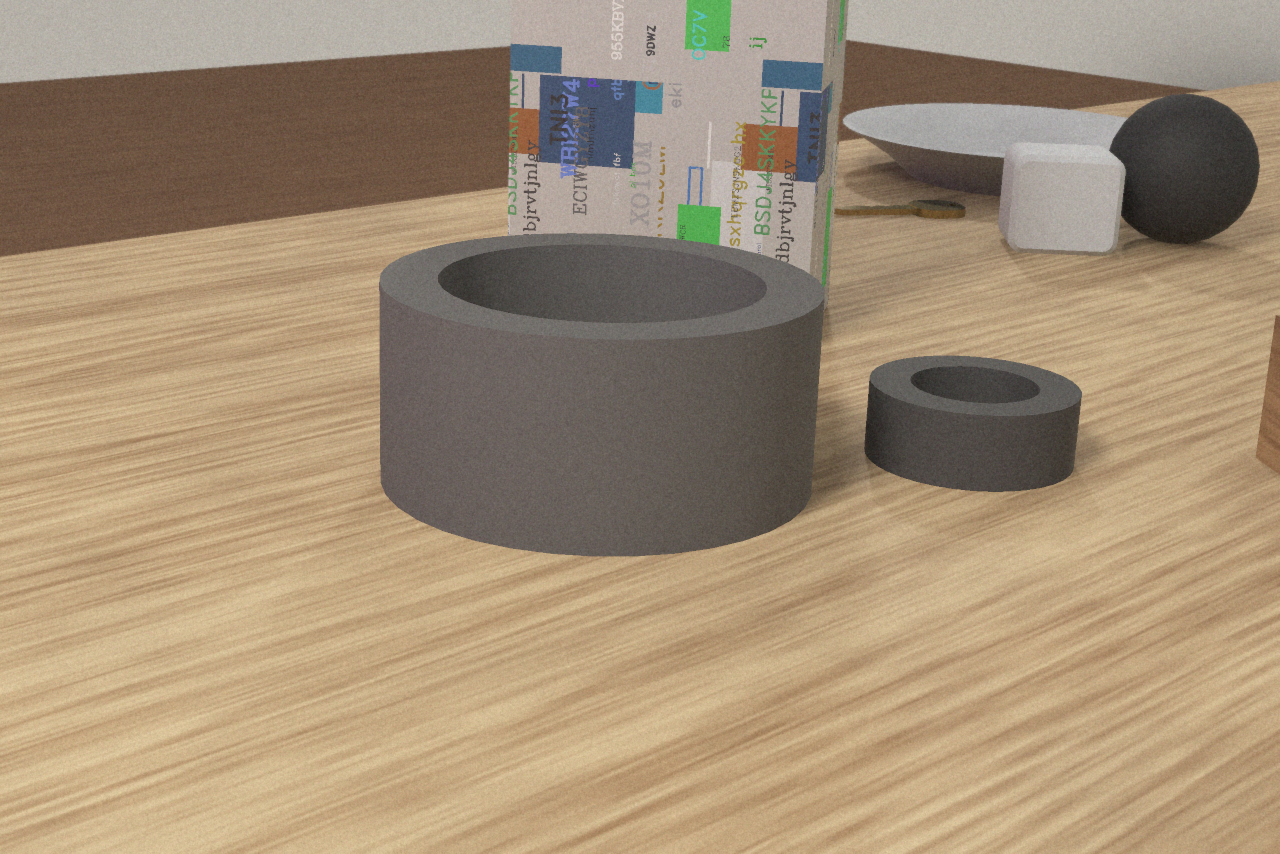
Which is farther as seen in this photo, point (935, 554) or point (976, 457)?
point (976, 457)

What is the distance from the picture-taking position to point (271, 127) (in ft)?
14.941

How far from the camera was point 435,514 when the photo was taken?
41.9cm

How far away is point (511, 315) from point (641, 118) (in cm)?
16.6

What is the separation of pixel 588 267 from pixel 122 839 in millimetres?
224

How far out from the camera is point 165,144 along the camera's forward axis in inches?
168.61

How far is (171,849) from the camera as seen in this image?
0.289 meters

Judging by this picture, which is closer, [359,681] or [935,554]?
[359,681]

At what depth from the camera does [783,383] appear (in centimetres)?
41.6

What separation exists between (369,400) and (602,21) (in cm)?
13.3

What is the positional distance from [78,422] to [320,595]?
0.130m

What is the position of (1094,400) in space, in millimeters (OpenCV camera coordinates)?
(126, -7, 532)

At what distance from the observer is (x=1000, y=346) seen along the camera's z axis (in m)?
0.583

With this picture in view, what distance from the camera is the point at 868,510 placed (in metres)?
0.441

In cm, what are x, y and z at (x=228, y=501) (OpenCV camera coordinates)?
(-9.3, 1.7, 43.1)

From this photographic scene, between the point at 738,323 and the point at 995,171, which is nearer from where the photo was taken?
the point at 738,323

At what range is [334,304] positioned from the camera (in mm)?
602
